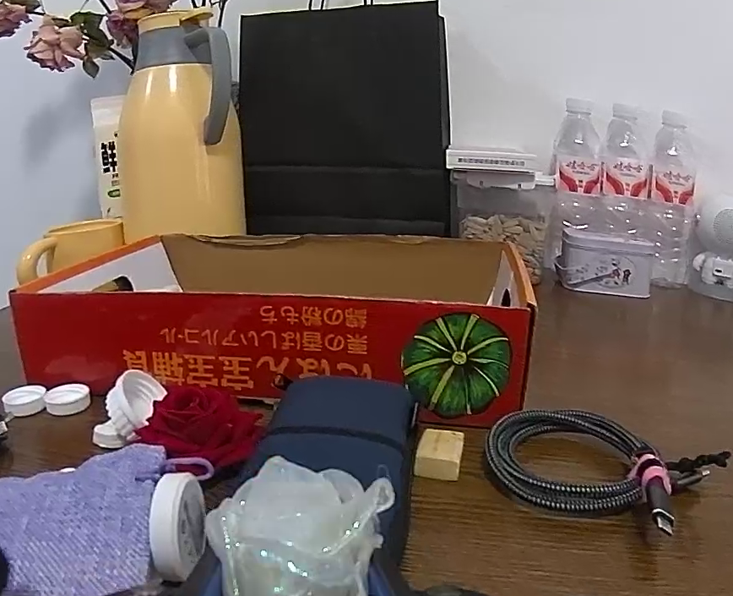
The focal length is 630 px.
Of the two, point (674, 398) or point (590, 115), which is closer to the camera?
point (674, 398)

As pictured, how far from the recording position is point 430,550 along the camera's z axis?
0.24 metres

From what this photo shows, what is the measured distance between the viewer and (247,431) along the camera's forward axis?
29.2cm

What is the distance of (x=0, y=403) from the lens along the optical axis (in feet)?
1.20

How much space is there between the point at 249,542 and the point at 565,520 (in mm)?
189

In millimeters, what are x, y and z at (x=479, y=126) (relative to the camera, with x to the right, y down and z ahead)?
(151, -231, 810)

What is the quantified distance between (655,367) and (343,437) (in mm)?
306

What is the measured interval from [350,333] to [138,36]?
553 mm

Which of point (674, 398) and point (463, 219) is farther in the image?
point (463, 219)

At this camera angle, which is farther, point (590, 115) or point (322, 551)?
point (590, 115)

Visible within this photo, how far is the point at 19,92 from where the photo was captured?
936mm

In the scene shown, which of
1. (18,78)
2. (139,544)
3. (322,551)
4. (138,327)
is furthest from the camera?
(18,78)

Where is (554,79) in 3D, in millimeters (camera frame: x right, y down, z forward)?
(249, -295, 773)

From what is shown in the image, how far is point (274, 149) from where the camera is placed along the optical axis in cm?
76.5

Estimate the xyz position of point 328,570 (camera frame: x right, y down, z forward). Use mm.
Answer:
(-7, 52, 112)

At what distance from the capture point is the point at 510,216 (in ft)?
2.32

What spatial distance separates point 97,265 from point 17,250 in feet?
2.20

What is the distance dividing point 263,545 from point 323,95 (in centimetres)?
69.1

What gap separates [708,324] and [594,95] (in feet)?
1.12

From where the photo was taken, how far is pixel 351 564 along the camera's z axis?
114 millimetres

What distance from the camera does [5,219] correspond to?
1.00m

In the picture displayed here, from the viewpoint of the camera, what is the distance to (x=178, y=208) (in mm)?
646

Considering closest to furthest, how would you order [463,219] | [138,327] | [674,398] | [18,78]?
[138,327], [674,398], [463,219], [18,78]
